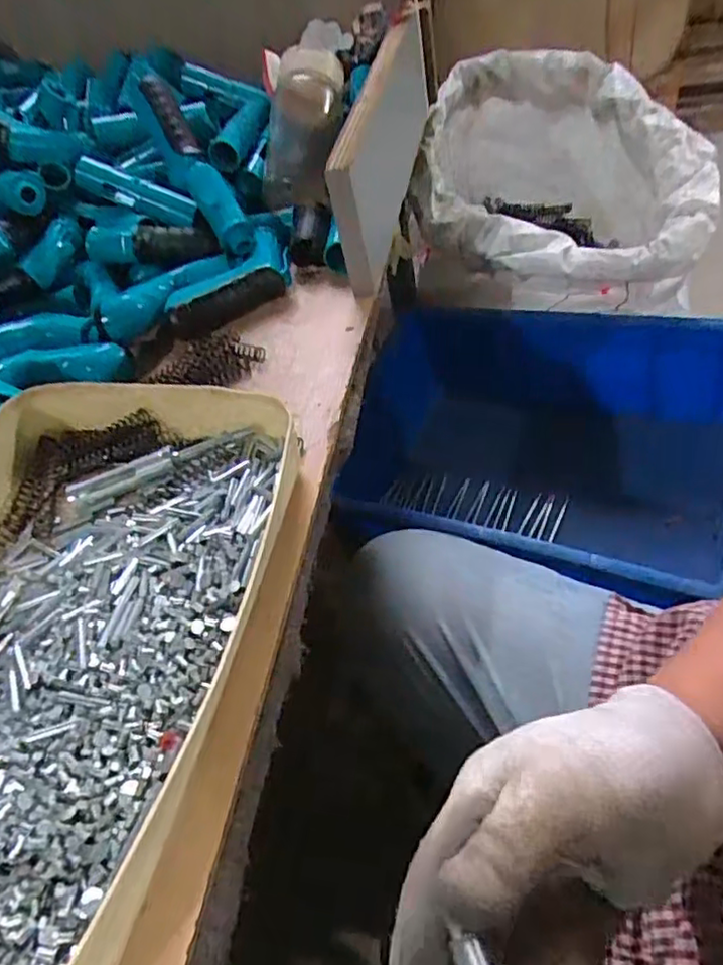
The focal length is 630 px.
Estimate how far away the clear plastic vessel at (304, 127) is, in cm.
59.9
